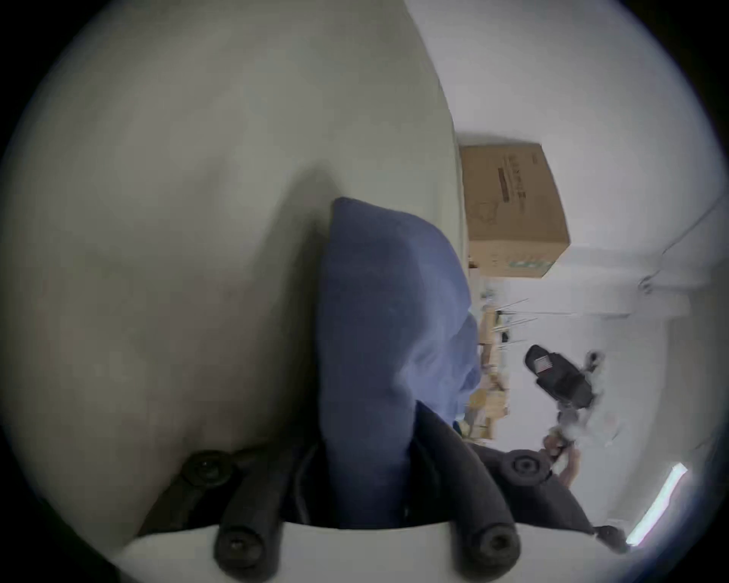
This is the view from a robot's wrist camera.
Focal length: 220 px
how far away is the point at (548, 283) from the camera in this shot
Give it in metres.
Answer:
2.372 m.
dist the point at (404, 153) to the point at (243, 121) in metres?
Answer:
0.150 m.
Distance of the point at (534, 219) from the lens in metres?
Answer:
0.715 m.
